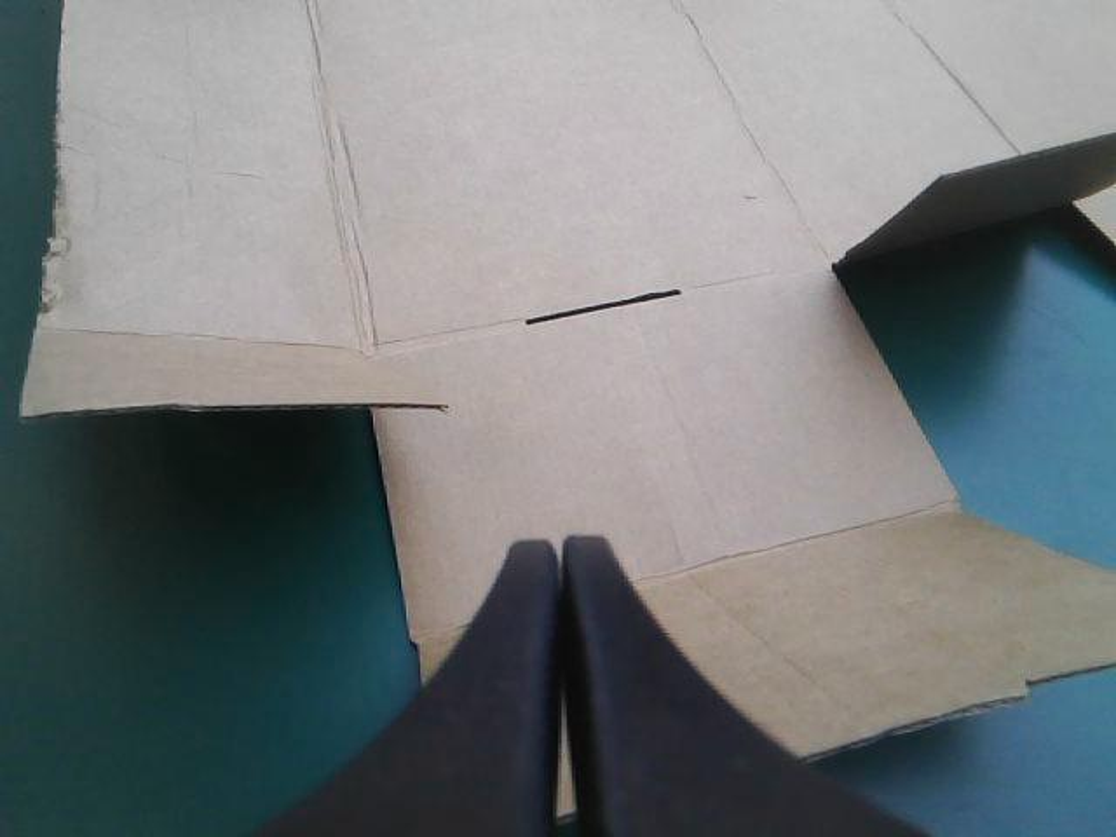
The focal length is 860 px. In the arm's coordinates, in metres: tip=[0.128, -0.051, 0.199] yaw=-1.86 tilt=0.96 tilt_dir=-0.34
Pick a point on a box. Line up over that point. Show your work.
Box: at (560, 175)
Going straight down, the gripper lands at: (533, 774)
Gap right in the picture ≈ 0.014 m
Gap up in the picture ≈ 0.227 m
Picture right, in the arm's axes = (cos(yaw), sin(yaw)) = (cos(-1.86), sin(-1.86)) = (-0.285, -0.958)
Picture up, in the arm's axes = (-sin(yaw), cos(yaw)) = (0.958, -0.285)
Move = gap right * picture right + gap up * picture up = 0.014 * (-0.285, -0.958) + 0.227 * (0.958, -0.285) = (0.213, -0.078) m
New position = tip + move = (0.128, -0.051) + (0.213, -0.078) = (0.341, -0.129) m
Length of the move = sqrt(0.213^2 + (-0.078)^2) = 0.227 m
Lined up before the move (within 0.02 m)? 0.227 >= 0.02, so no
